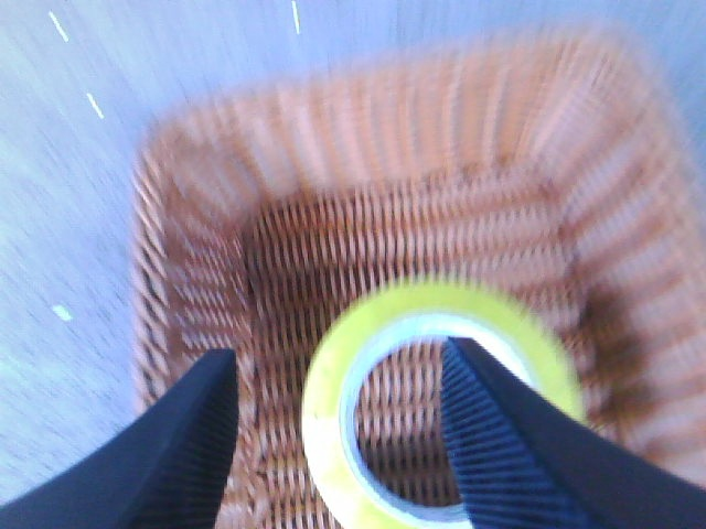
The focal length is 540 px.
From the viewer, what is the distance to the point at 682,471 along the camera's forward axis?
0.234 m

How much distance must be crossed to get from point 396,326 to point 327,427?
0.054 m

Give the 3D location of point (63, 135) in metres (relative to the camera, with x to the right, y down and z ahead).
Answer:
(-0.198, -0.072, 0.372)

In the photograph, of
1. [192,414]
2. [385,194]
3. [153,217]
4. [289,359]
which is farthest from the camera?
[385,194]

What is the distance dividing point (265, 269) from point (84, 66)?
214mm

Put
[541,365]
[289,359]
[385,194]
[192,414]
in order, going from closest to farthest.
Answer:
[192,414]
[541,365]
[289,359]
[385,194]

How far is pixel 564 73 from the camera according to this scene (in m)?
0.268

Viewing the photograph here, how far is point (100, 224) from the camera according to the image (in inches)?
13.68

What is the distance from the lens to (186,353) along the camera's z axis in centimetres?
25.4

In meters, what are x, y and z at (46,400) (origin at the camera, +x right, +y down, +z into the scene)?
(-0.178, 0.093, 0.316)

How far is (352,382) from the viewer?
245 mm

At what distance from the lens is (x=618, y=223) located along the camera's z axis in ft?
0.863

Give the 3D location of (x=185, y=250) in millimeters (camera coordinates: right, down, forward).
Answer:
(-84, 5, 271)

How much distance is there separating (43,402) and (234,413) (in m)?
0.276

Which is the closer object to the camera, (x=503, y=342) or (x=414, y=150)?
(x=503, y=342)

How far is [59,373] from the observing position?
320mm

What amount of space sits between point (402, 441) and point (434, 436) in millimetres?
16

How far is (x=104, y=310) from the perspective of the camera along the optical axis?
329mm

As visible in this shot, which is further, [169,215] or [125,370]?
[125,370]

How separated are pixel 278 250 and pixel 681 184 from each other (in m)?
0.204

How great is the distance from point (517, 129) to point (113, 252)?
0.252 metres

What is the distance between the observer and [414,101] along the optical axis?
273 mm

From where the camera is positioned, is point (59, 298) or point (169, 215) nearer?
point (169, 215)
